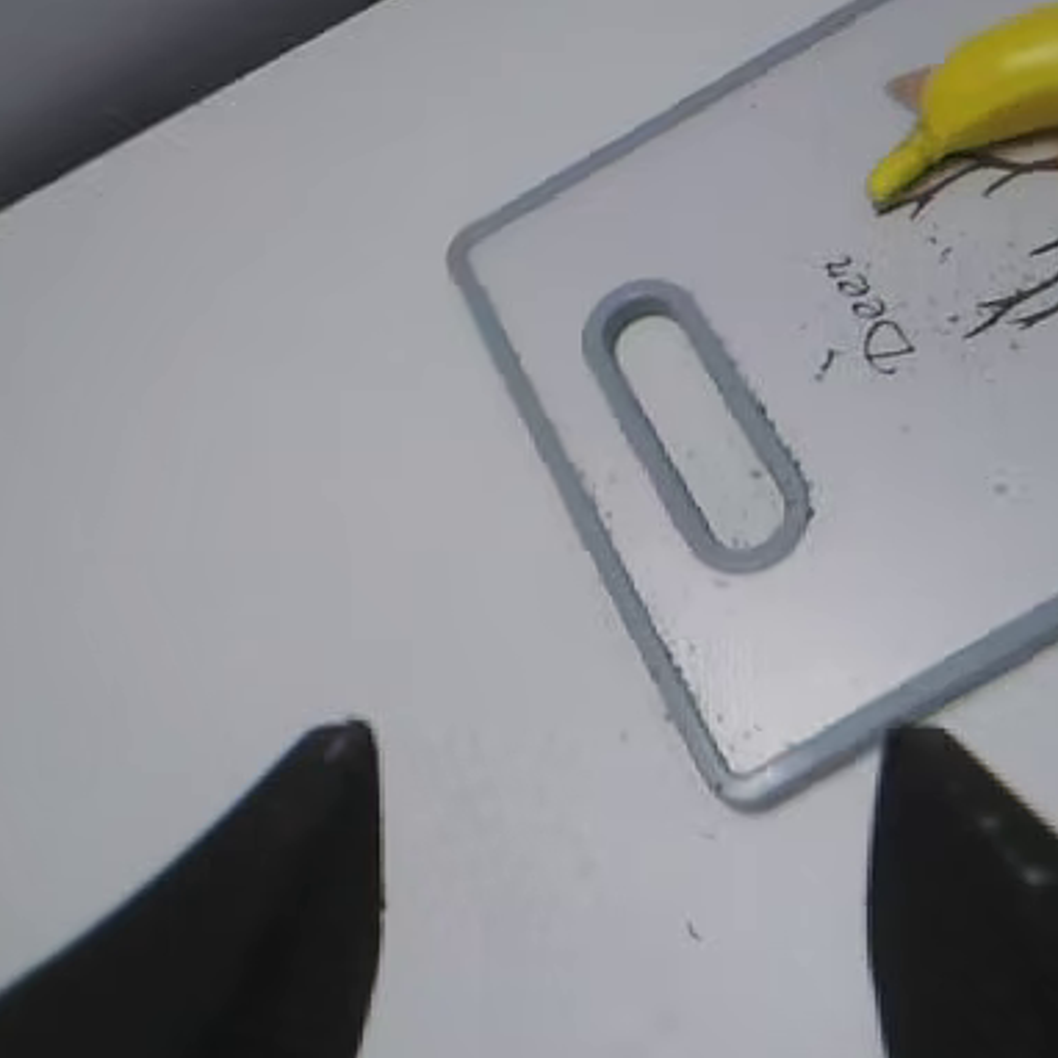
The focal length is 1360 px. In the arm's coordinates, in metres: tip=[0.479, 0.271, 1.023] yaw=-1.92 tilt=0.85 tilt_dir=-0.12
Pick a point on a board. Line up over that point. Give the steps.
Board: pixel (1006, 397)
Going straight down, the gripper lands at: (858, 1040)
Offset right in the image ~ 0.056 m
Offset up in the image ~ 0.171 m
Image right, in the arm's axes = (cos(yaw), sin(yaw)) = (cos(-1.92), sin(-1.92)) = (-0.342, -0.940)
Image up, in the arm's axes = (-sin(yaw), cos(yaw)) = (0.940, -0.342)
Move = offset right * image right + offset up * image up = 0.056 * (-0.342, -0.940) + 0.171 * (0.940, -0.342) = (0.142, -0.111) m
Goal = tip + move = (0.479, 0.271) + (0.142, -0.111) = (0.621, 0.160) m
Length of the move = sqrt(0.142**2 + (-0.111)**2) = 0.180 m
Lined up to begin with (within 0.02 m)? 0.180 >= 0.02, so no
